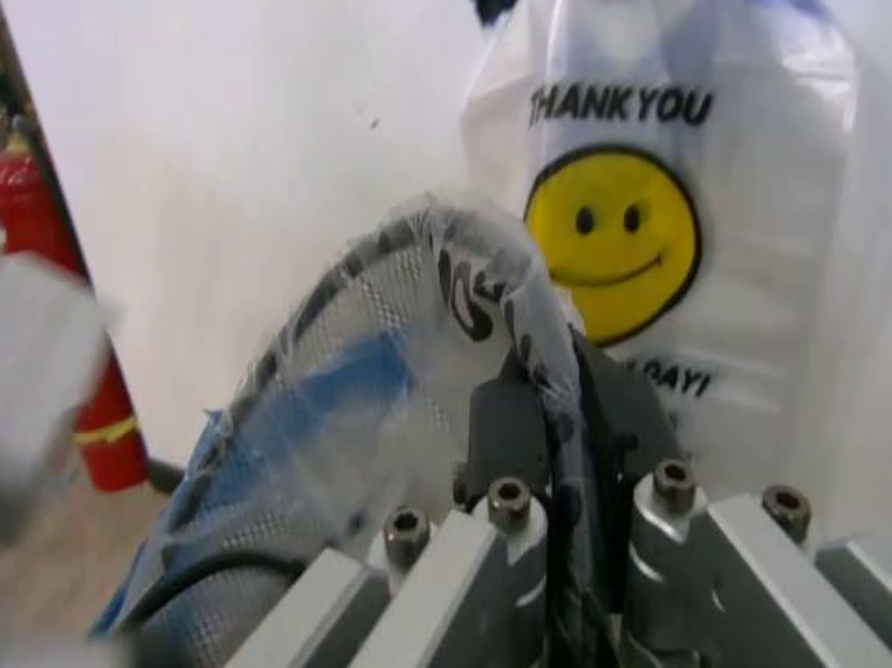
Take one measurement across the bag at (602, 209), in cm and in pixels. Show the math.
Physical span ≈ 25.8 cm
Edge pixels: (478, 188), (826, 249)
Span in the image = √((826 − 478)² + (249 − 188)²) = 353 px
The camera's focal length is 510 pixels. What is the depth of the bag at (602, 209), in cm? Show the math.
Distance from the camera = focal length × physical span ÷ span in the image = 510 × 25.8 ÷ 353 = 37.3 cm
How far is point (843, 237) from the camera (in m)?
0.358
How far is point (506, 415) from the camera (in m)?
0.105
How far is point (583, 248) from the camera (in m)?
0.370
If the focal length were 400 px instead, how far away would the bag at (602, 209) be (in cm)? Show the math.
Distance from the camera = focal length × physical span ÷ span in the image = 400 × 25.8 ÷ 353 = 29.2 cm
